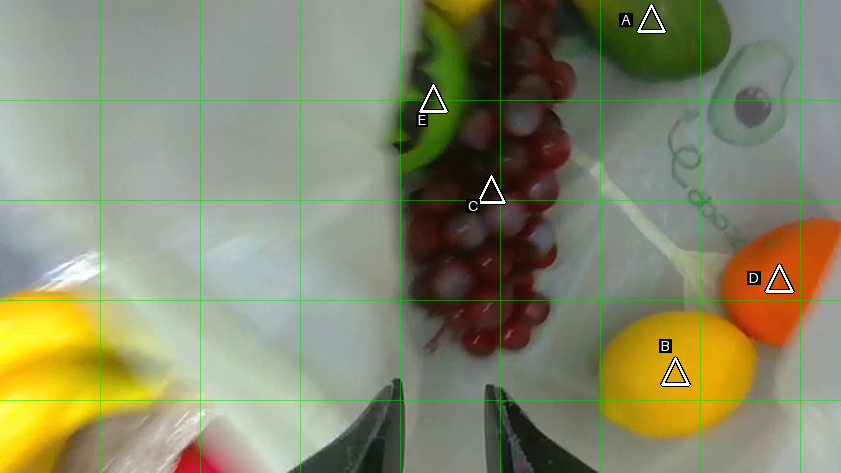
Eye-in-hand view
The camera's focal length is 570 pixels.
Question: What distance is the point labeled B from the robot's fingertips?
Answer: 186 millimeters

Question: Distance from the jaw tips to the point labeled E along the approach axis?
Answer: 140 millimeters

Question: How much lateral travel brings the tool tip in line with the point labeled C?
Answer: Right: 22 millimeters

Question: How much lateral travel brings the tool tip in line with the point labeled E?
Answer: Left: 5 millimeters

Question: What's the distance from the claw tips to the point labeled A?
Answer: 239 millimeters

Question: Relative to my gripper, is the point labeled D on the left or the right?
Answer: Right

